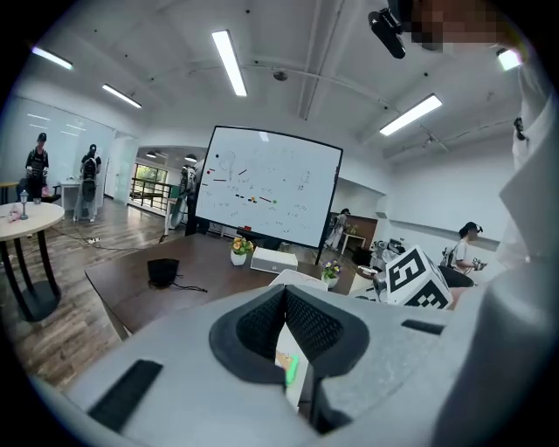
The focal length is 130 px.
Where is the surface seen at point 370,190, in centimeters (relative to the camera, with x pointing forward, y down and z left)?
(337.7, -89.4, -263.0)

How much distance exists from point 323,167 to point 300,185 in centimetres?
25.1

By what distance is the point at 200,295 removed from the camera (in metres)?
0.379

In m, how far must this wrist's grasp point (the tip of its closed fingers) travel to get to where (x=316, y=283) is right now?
0.457

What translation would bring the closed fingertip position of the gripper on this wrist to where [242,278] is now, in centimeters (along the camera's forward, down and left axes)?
(44.3, 20.7, 18.1)

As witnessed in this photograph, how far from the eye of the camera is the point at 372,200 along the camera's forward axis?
366.3cm

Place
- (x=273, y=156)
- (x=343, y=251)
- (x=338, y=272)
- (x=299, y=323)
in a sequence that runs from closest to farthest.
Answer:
(x=299, y=323)
(x=338, y=272)
(x=273, y=156)
(x=343, y=251)

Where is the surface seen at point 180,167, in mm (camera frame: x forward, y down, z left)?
(3652, -1836, 3401)

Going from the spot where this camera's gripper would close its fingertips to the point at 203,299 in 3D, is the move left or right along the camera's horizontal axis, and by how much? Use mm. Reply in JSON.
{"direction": "left", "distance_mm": 264}

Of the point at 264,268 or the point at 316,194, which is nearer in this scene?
the point at 264,268

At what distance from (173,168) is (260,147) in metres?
4.577

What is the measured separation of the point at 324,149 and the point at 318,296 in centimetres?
116.3

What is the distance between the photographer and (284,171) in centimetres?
102.5

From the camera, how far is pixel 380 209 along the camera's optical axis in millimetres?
3301

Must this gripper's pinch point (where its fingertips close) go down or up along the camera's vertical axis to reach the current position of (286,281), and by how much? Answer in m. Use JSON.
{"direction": "down", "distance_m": 0.178}

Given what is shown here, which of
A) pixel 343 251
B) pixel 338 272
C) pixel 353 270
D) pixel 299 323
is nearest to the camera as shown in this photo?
pixel 299 323

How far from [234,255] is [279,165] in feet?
2.520

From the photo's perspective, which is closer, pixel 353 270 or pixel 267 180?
pixel 267 180

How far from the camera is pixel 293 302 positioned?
9.0cm

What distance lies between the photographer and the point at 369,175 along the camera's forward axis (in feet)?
10.053

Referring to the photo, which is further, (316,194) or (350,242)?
(350,242)

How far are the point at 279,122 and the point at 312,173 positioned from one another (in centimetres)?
277.2

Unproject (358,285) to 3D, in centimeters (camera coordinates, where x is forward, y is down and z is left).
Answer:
(47.0, 26.6, -32.2)

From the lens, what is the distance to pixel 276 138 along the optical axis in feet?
3.267

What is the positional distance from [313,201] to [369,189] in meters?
3.210

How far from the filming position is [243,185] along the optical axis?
1.056 m

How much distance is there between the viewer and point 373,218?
370.0cm
